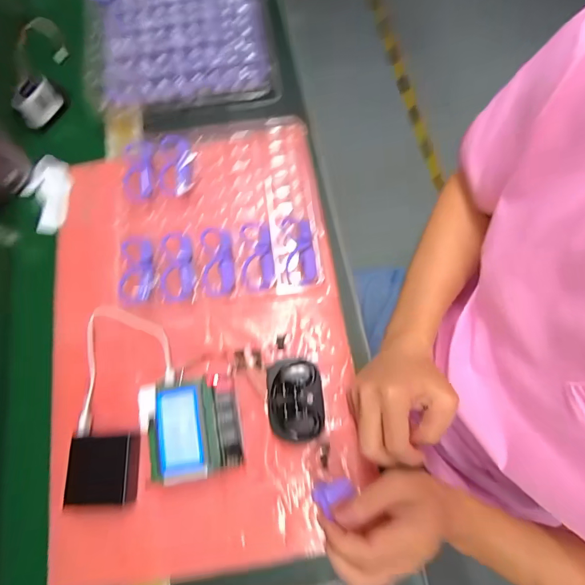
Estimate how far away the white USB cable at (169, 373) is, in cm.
41.5
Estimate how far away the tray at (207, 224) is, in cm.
46.0
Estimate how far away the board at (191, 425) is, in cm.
38.3
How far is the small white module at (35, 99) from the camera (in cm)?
54.6
